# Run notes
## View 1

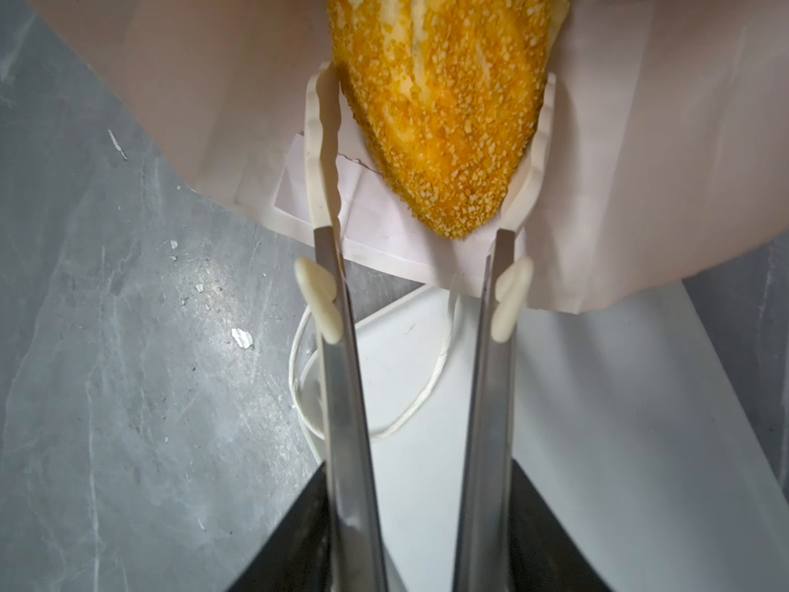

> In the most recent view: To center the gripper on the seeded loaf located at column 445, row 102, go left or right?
Right
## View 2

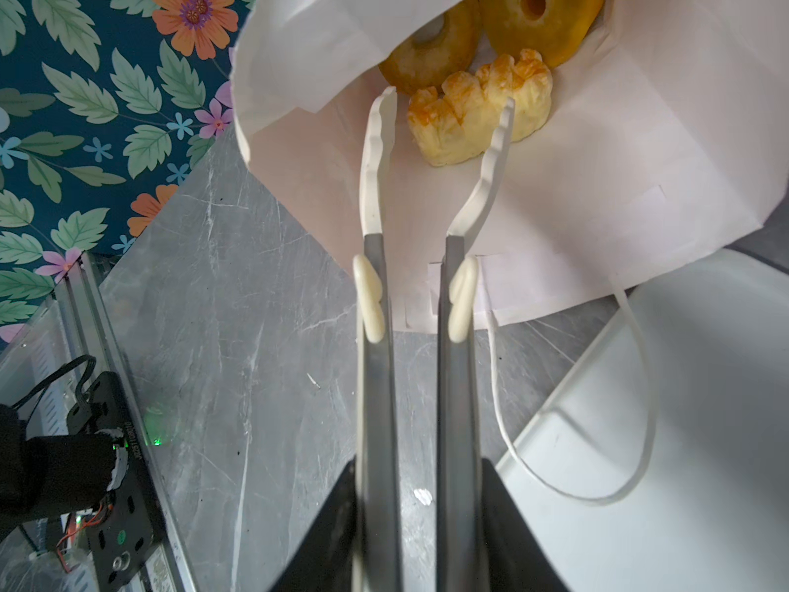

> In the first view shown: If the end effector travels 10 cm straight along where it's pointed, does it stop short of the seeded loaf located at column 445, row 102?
No
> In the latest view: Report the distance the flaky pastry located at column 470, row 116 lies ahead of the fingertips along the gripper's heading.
Around 22.4 cm
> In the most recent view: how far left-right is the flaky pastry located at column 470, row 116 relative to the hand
Right 4.4 cm
